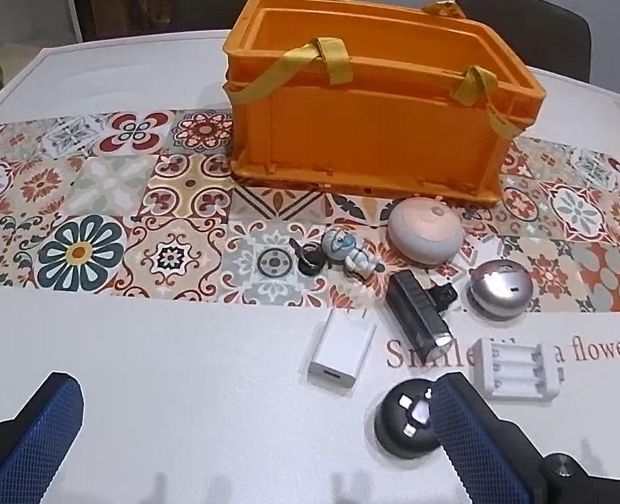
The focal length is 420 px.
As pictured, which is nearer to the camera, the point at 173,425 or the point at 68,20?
the point at 173,425

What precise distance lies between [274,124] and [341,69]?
0.088m

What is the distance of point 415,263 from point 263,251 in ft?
0.451

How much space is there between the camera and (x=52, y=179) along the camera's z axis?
1.371 feet

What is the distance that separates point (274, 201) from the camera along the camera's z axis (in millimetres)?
413

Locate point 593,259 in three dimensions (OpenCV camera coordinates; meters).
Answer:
(0.328, 0.007, 0.403)

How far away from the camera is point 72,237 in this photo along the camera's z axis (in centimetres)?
36.5

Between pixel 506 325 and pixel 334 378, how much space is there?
0.164 metres

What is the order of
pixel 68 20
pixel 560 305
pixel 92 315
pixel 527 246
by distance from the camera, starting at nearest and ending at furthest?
pixel 92 315 → pixel 560 305 → pixel 527 246 → pixel 68 20

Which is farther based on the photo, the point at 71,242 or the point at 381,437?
the point at 71,242

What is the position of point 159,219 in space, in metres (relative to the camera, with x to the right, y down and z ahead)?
(-0.144, -0.032, 0.387)

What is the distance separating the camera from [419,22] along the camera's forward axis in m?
0.444

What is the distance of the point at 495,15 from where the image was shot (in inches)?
28.45

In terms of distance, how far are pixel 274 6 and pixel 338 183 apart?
23.3 centimetres

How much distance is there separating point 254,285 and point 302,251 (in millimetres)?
51

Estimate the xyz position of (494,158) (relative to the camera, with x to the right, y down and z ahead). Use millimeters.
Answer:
(186, -92, 386)

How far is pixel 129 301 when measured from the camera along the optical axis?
326 mm

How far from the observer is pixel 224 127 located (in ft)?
1.619

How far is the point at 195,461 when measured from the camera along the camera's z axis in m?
0.252

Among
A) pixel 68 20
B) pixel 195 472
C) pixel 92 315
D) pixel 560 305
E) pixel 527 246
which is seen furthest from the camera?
pixel 68 20

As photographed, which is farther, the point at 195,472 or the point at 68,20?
the point at 68,20

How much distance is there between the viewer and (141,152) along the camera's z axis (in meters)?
0.454

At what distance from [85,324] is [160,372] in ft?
0.268
